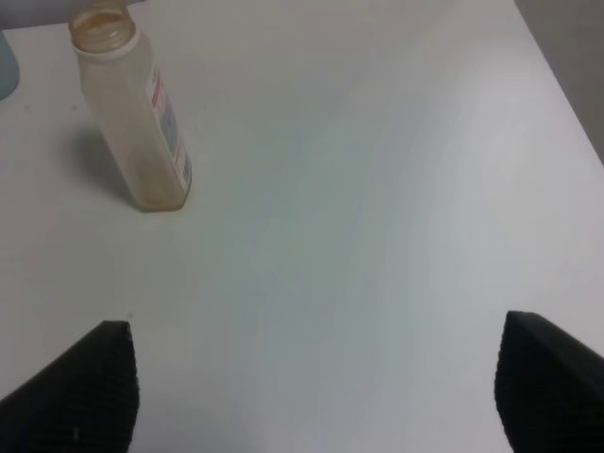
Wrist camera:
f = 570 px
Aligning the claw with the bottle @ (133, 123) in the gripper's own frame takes 10.4 cm to the left and 0.2 cm up.
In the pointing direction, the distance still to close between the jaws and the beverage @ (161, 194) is 28.0 cm.
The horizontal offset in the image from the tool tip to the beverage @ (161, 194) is 10.0 cm to the left.
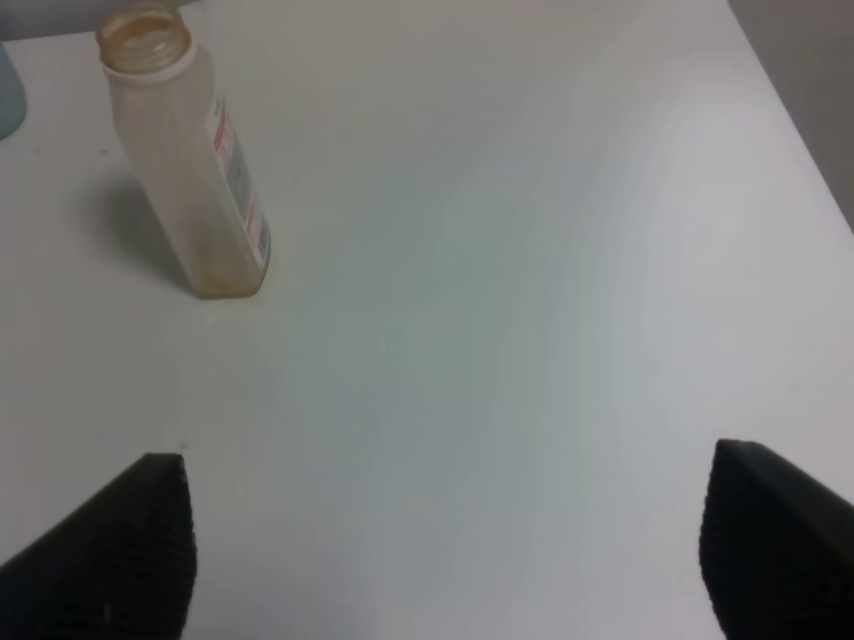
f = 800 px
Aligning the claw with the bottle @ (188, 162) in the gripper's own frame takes 10.3 cm to the left and 0.7 cm up.
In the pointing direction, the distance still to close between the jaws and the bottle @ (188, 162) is 24.2 cm.
